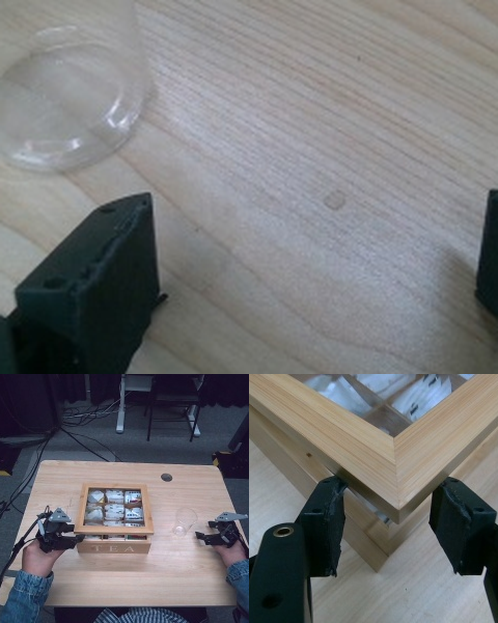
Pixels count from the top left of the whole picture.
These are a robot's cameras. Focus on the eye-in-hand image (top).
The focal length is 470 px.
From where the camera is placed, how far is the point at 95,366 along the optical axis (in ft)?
0.22

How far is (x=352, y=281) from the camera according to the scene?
0.335ft

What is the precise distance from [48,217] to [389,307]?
0.08 m

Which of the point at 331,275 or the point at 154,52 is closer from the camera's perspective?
the point at 331,275

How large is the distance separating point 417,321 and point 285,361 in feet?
0.10

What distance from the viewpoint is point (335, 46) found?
0.14 meters

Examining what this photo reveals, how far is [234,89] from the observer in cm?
13.2

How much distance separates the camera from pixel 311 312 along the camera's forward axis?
99 millimetres

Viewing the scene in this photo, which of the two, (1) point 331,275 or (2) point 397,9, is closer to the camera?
(1) point 331,275

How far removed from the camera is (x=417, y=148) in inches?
4.68

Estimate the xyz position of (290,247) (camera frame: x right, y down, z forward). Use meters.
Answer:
(0.010, 0.014, 0.107)

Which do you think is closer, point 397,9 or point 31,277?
point 31,277

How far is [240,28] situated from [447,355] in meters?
0.11

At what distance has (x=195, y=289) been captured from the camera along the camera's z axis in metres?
0.10

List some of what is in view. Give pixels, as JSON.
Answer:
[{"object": "clear cup", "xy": [52, 89]}]

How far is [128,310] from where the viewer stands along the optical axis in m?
0.08

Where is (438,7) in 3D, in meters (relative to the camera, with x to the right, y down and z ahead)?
(0.061, -0.057, 0.145)
